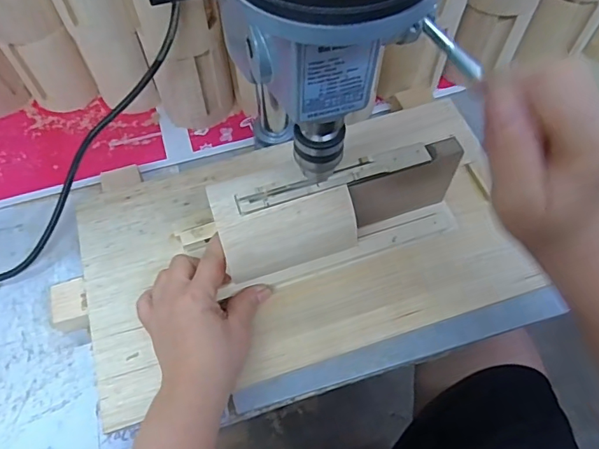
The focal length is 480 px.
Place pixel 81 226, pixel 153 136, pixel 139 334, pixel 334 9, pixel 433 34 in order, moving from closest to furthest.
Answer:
pixel 334 9 < pixel 433 34 < pixel 139 334 < pixel 81 226 < pixel 153 136

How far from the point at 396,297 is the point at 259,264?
123mm

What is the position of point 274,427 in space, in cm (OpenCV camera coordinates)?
(-5.2, 41.3, 99.4)

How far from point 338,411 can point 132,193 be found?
0.745 meters

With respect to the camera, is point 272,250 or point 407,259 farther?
point 407,259

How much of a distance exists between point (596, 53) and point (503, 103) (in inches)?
17.28

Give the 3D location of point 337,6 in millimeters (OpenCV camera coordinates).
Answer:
(13, -79, 174)

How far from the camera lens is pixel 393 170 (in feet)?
1.187

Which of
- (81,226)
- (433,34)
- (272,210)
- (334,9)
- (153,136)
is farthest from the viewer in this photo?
(153,136)

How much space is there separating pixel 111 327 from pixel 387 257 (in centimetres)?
23.5

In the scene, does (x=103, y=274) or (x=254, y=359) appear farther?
(x=103, y=274)

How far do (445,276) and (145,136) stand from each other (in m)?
0.341

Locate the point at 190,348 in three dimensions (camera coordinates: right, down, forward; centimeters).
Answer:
(-7.5, 8.5, 33.1)

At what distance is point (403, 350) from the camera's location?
0.419m

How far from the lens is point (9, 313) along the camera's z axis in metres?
0.427

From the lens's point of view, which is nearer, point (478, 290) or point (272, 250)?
point (272, 250)

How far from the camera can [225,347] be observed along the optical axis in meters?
0.334

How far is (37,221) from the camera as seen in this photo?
473 mm

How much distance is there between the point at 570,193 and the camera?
22.1cm

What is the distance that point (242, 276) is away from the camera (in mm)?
360

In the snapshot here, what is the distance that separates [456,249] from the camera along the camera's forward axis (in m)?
0.416

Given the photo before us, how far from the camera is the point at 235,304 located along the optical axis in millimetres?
371

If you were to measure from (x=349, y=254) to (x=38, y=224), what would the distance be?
0.307 metres
